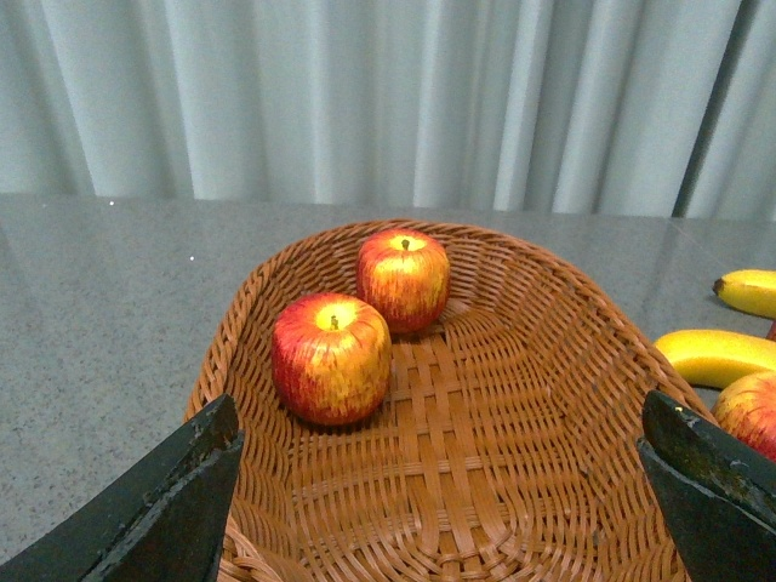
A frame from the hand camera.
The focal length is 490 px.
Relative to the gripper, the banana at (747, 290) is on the right.
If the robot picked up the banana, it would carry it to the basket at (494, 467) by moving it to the left in the frame.
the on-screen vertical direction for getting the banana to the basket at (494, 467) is down
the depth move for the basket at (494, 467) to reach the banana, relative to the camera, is farther
